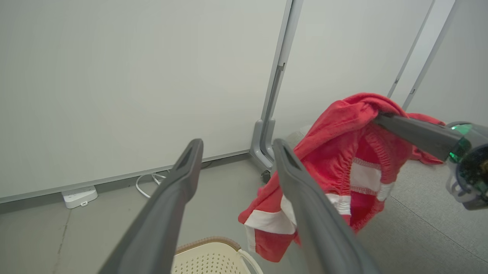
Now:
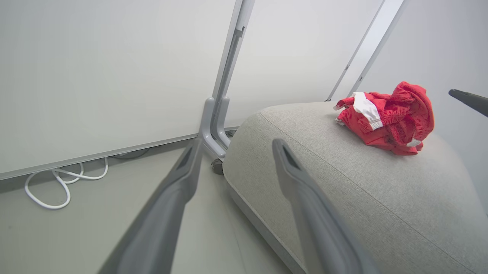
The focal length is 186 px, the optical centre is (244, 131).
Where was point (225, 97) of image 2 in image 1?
[271, 119]
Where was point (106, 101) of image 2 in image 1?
[188, 126]
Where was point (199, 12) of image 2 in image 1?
[250, 59]
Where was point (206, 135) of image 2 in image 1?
[257, 151]
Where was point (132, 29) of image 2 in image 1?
[206, 78]
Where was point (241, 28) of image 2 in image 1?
[282, 64]
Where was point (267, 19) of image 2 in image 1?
[305, 53]
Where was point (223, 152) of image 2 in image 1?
[271, 164]
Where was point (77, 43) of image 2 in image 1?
[175, 91]
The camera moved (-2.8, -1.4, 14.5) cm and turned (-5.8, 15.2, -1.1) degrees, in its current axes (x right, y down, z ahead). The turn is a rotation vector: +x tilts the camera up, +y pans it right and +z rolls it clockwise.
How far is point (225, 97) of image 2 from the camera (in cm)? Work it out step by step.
Same point in image 1: (271, 119)
Lens distortion: small
With the camera's turn undone = (271, 119) rotated by (5.8, -15.2, 1.1) degrees = (222, 100)
Parallax in x = 222 − 225 = -3 px, too small to triangulate
Depth by eye ≈ 74.9 cm
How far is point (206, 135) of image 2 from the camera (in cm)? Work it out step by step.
Same point in image 1: (257, 151)
Lens distortion: small
With the camera's turn undone = (257, 151) rotated by (5.8, -15.2, 1.1) degrees = (207, 132)
Parallax in y = 132 − 135 = -3 px, too small to triangulate
Depth by eye ≈ 76.8 cm
